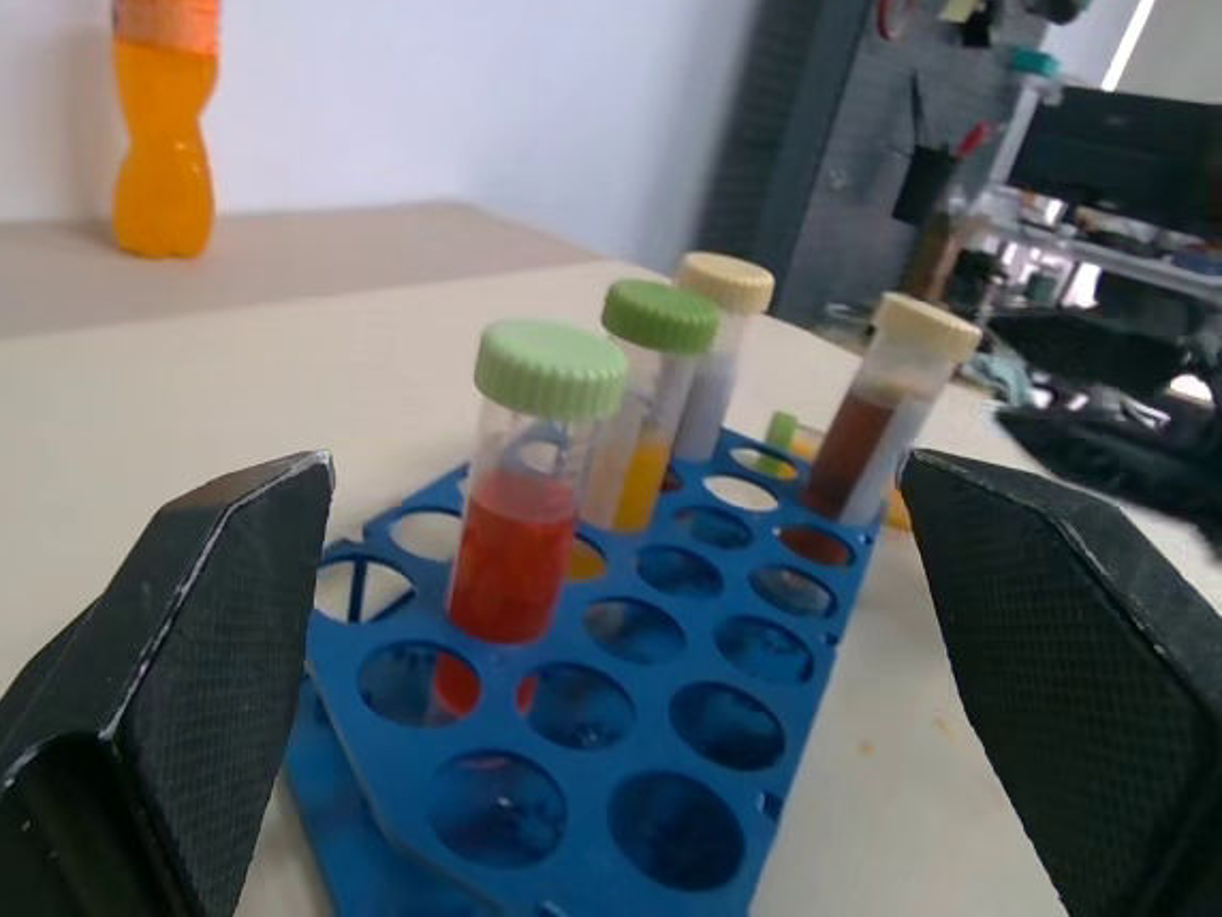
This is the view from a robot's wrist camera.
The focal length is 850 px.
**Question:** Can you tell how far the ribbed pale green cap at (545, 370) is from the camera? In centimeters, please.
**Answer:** Approximately 18.0 cm.

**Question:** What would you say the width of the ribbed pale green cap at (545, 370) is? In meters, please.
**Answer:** Approximately 0.032 m.

